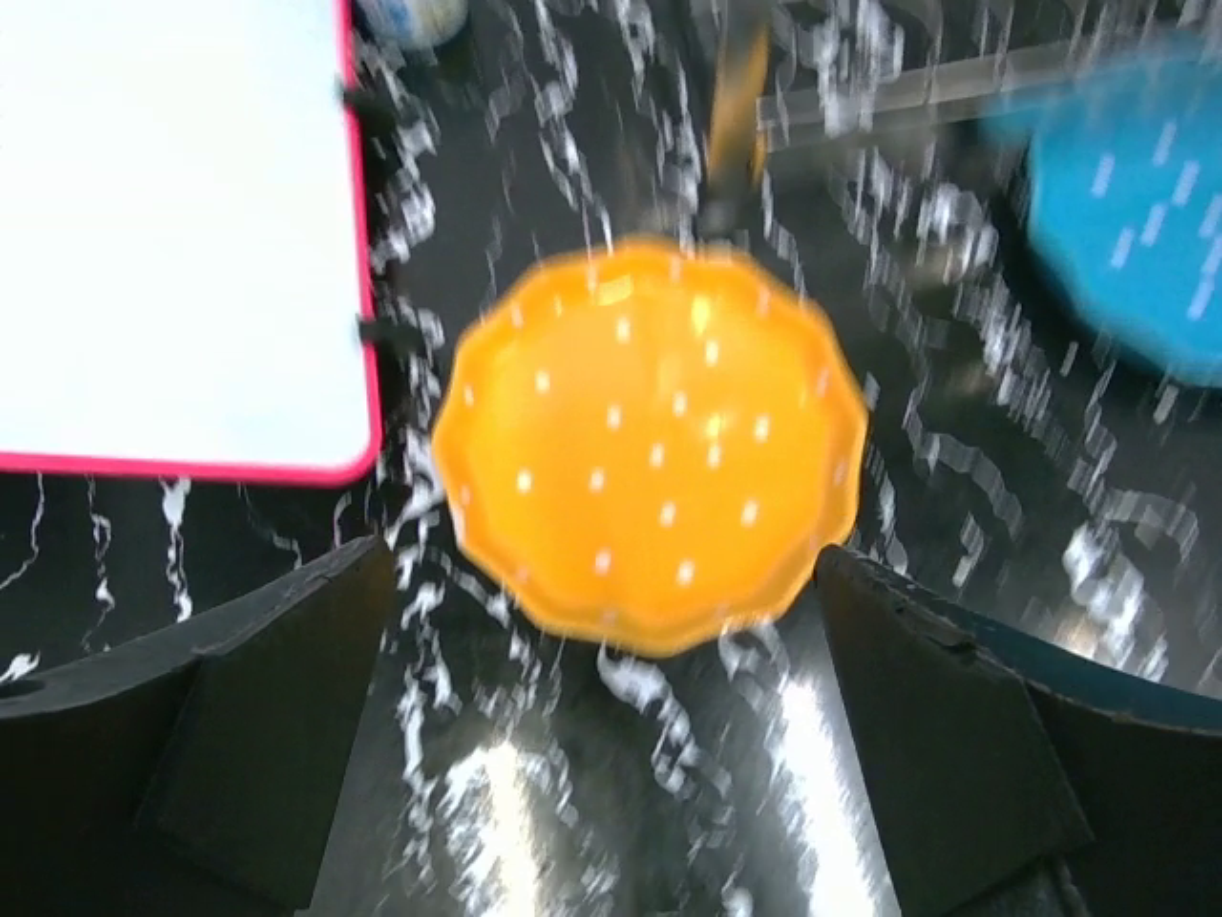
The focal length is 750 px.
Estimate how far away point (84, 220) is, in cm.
29.6
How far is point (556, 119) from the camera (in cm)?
42.4
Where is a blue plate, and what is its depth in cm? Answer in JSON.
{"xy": [1127, 142], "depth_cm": 39.4}
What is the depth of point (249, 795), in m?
0.092
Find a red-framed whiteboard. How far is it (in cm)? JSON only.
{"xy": [184, 253], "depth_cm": 31.6}
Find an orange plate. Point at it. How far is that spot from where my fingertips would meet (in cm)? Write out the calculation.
Where the fingertips would meet: pixel (604, 562), depth ≈ 14.9 cm
Orange plate: pixel (652, 430), depth ≈ 35.4 cm
Ahead = object depth − fingertip depth = 35.4 − 14.9 = 20.5 cm
Right of the fingertips ≈ 2.0 cm
Down from the fingertips ≈ -3.6 cm
Straight-line distance = √(ahead² + right² + down²) = √(20.5² + 2.0² + (-3.6)²) = 20.9 cm
